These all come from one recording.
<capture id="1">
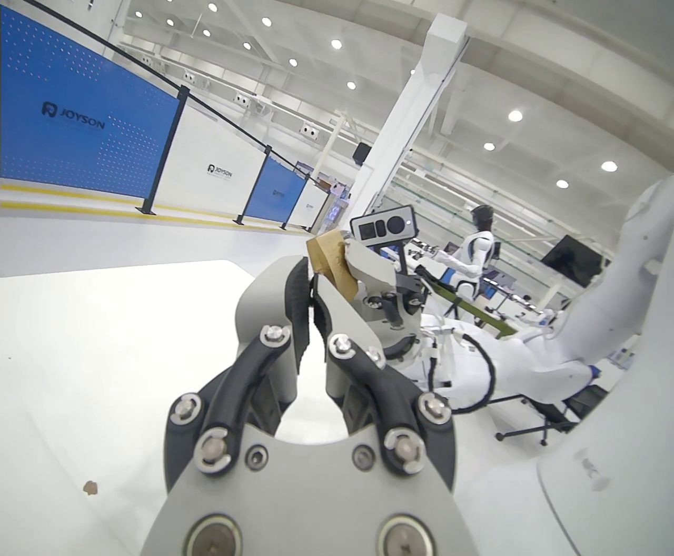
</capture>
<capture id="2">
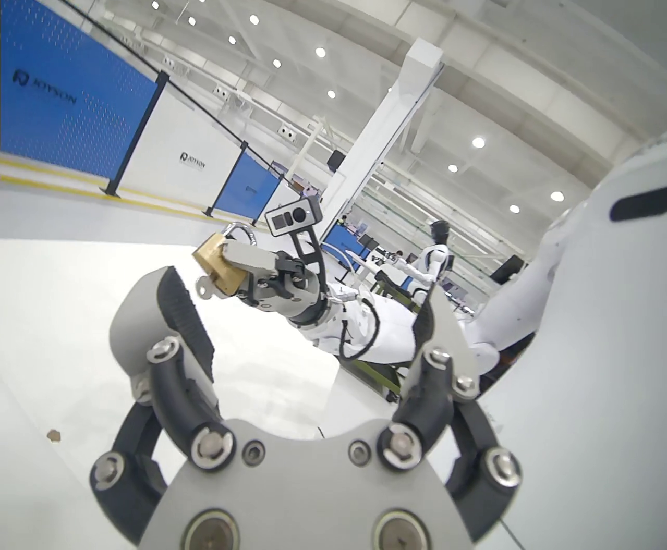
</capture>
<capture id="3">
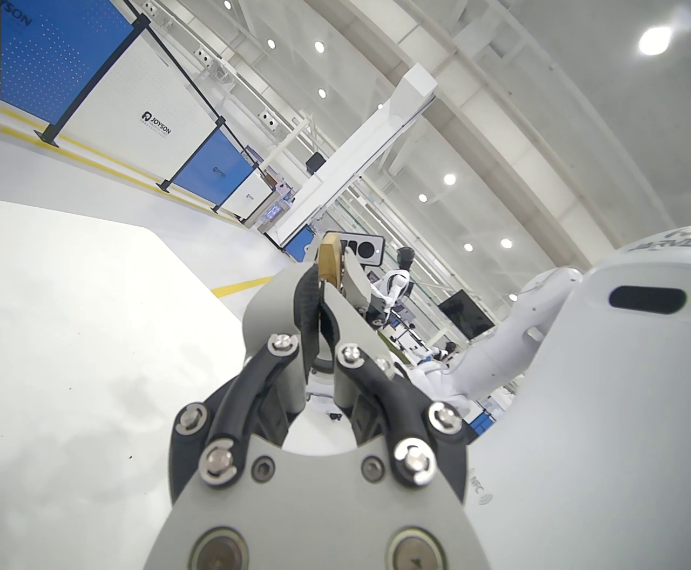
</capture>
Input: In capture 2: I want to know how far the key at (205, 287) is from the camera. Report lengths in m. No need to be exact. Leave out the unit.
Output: 0.2
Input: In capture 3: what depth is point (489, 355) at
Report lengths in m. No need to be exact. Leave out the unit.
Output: 0.5
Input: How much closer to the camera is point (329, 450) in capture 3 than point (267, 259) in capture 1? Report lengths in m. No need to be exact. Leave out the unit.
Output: 1.2
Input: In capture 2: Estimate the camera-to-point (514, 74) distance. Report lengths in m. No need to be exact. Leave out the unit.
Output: 3.2
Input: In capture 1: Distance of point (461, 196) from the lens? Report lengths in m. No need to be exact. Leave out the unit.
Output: 5.5
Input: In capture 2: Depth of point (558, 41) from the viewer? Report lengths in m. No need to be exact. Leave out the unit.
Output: 2.7
